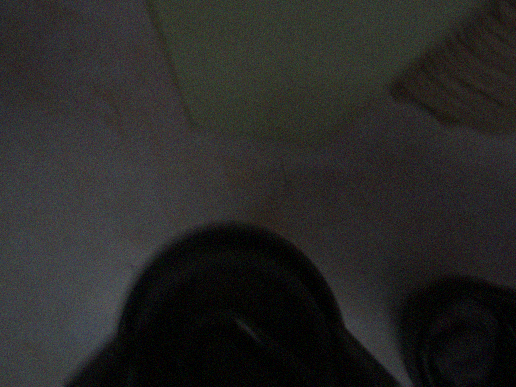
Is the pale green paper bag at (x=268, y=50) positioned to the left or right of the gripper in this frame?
Right
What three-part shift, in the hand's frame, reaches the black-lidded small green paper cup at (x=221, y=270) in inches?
0.1 in to the left, 0.9 in up, 0.4 in forward
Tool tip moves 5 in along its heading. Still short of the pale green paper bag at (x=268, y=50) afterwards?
No
